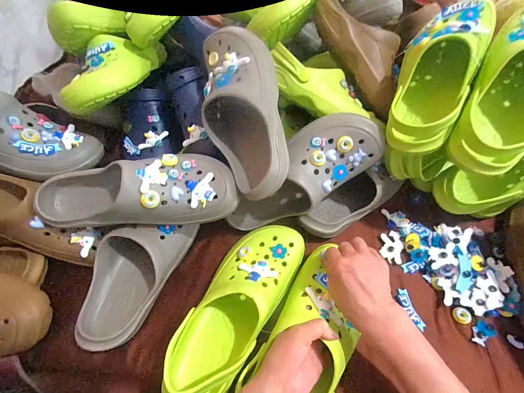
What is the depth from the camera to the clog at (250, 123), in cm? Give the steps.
Edge pixels: (229, 26), (255, 200)
Real span parallel to the image plane ≈ 26.9 cm
Span in the image = √((255 - 229)² + (200 - 26)²) = 176 px
Focal length ≈ 260 px
Distance from the camera = focal length × real span / span in the image = 260 × 26.9 / 176 = 39.7 cm
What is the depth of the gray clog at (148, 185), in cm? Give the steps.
Edge pixels: (34, 196), (237, 188)
Real span parallel to the image plane ≈ 29.0 cm
Span in the image = √((237 - 34)² + (196 - 188)²) = 203 px
Distance from the camera = focal length × real span / span in the image = 260 × 29.0 / 203 = 37.1 cm
